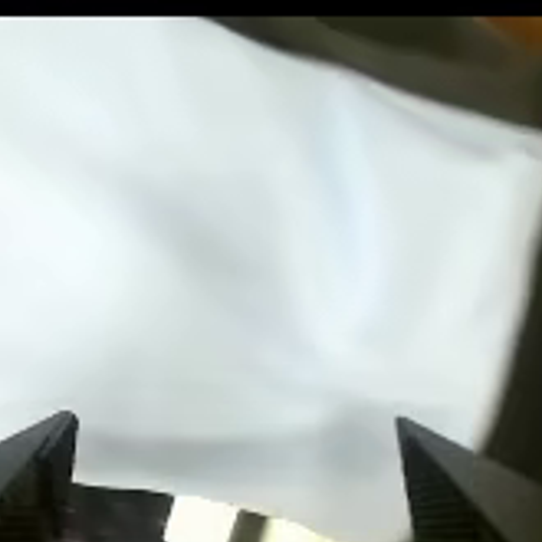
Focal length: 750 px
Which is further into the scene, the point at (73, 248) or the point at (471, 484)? Checking the point at (73, 248) against the point at (471, 484), the farther from the camera turns out to be the point at (73, 248).
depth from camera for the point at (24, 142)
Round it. The point at (24, 142) appears at a camera distance of 14 inches.
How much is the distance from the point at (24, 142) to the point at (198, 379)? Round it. As the crow flies, the point at (24, 142) to the point at (198, 379) is 6 inches.
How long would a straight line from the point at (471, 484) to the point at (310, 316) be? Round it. The straight-line distance between the point at (471, 484) and the point at (310, 316) is 10 inches.
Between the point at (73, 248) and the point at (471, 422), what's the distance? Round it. The estimated distance from the point at (471, 422) to the point at (73, 248) is 9 inches.
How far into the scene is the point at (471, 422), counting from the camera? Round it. From where the picture was taken, the point at (471, 422) is about 15 inches away.
